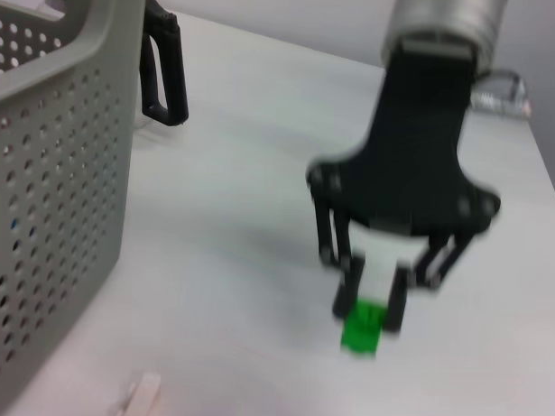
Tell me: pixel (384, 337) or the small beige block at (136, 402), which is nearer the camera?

the small beige block at (136, 402)

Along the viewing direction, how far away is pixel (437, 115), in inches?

10.7 in

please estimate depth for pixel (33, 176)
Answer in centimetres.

20.8 cm

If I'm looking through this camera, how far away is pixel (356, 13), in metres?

0.806 m

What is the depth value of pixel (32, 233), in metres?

0.220 m

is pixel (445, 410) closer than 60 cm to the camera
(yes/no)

yes

